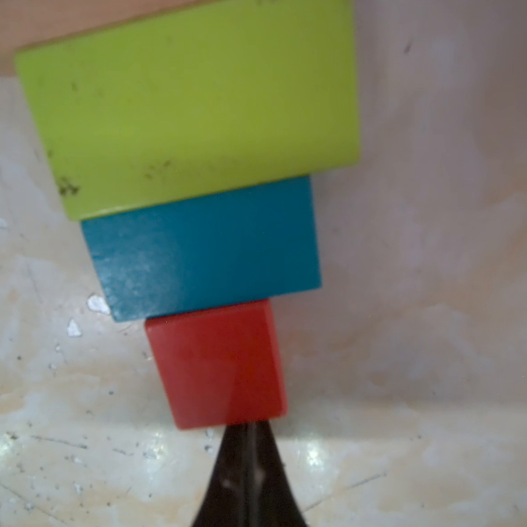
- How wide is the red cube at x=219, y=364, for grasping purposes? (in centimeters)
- 3.0 centimeters wide.
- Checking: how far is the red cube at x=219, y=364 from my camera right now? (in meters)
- Close to 0.073 meters.
